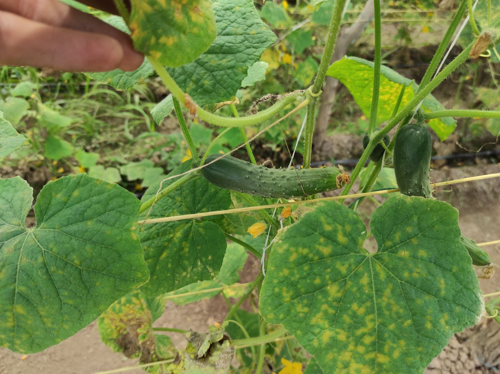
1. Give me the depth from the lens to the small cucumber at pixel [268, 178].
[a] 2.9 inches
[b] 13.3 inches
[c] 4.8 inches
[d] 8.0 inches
b
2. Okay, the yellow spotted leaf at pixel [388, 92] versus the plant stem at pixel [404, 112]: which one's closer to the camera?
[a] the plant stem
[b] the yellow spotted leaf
a
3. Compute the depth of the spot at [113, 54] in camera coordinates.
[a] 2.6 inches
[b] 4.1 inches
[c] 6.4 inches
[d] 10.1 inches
d
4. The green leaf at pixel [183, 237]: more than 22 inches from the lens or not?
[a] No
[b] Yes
a
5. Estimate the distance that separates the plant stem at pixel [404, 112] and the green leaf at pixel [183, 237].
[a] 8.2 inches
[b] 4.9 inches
a
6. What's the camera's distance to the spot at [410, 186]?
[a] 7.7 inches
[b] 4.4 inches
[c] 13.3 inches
c
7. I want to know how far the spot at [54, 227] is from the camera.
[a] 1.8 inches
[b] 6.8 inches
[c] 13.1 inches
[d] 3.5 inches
c
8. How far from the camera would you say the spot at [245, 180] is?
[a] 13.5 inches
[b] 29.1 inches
a
